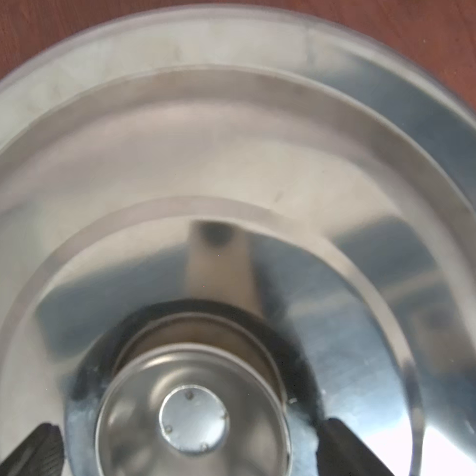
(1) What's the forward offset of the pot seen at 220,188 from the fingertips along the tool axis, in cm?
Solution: 4.4
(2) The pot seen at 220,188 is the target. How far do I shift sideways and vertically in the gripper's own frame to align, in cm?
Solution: right: 0.9 / up: 5.3
